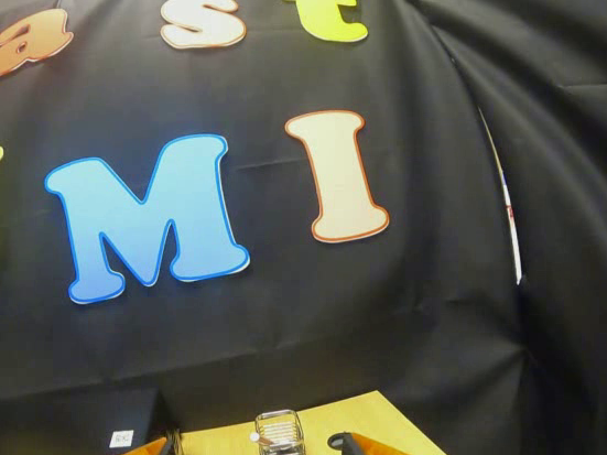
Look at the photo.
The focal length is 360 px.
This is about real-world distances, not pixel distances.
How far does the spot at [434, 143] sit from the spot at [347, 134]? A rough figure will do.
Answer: Around 21 cm.
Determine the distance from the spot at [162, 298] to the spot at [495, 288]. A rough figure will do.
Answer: Around 71 cm.
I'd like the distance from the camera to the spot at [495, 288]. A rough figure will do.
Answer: Around 72 cm.
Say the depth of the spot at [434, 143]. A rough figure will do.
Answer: Around 75 cm.
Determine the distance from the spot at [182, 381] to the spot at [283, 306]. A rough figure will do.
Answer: Around 25 cm.
